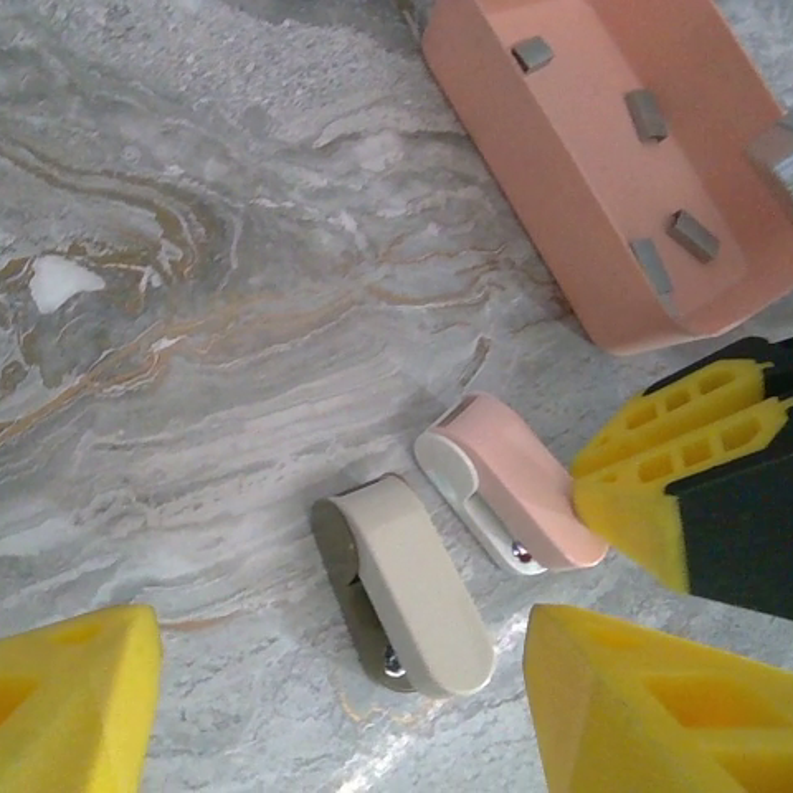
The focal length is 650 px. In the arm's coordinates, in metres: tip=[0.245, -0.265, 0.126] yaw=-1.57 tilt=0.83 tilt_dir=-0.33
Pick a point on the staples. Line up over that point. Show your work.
Staples: at (648, 113)
Going straight down, the gripper lands at: (217, 626)
Offset right in the image ~ 0.191 m
Offset up in the image ~ 0.235 m
Image right, in the arm's axes = (cos(yaw), sin(yaw)) = (cos(-1.57), sin(-1.57)) = (0.001, -1.000)
Image up, in the arm's axes = (-sin(yaw), cos(yaw)) = (1.000, 0.001)
Move = offset right * image right + offset up * image up = 0.191 * (0.001, -1.000) + 0.235 * (1.000, 0.001) = (0.235, -0.191) m
Goal = tip + move = (0.245, -0.265) + (0.235, -0.191) = (0.480, -0.456) m
Distance to move = sqrt(0.235**2 + (-0.191)**2) = 0.303 m
Already lined up (within 0.02 m)? 0.303 >= 0.02, so no
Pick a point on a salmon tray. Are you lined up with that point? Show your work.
Salmon tray: at (526, 166)
Going straight down, the gripper lands at: (217, 626)
Offset right in the image ~ 0.105 m
Offset up in the image ~ 0.171 m
Image right, in the arm's axes = (cos(yaw), sin(yaw)) = (cos(-1.57), sin(-1.57)) = (0.001, -1.000)
Image up, in the arm's axes = (-sin(yaw), cos(yaw)) = (1.000, 0.001)
Move = offset right * image right + offset up * image up = 0.105 * (0.001, -1.000) + 0.171 * (1.000, 0.001) = (0.171, -0.105) m
Goal = tip + move = (0.245, -0.265) + (0.171, -0.105) = (0.416, -0.370) m
Distance to move = sqrt(0.171**2 + (-0.105)**2) = 0.201 m
Lined up (within 0.02 m)? 0.201 >= 0.02, so no
